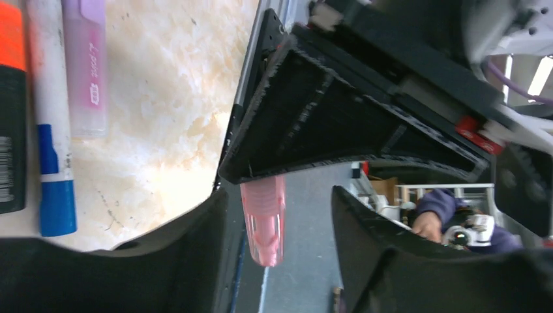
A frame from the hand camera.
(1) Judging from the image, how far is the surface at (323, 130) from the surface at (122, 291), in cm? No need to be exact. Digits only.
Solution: 10
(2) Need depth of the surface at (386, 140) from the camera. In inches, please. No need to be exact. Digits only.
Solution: 5
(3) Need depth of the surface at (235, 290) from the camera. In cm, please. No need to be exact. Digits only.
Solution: 31
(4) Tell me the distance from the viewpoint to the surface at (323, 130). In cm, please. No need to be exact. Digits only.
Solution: 13
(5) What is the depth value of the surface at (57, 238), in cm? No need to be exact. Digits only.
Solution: 17
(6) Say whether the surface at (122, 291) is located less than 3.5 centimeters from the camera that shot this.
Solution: nope
